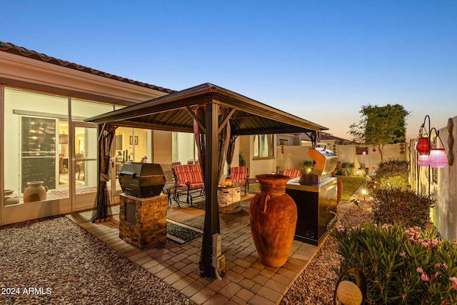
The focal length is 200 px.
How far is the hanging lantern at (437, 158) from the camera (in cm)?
289.6
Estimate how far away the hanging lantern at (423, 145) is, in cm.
349.4
